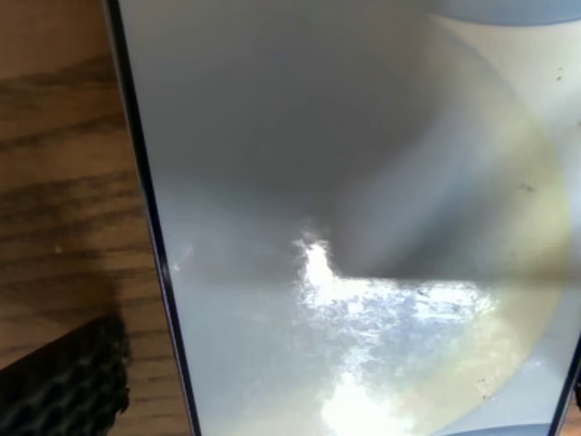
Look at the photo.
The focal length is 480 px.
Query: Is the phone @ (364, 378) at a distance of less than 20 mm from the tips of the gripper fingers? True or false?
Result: True.
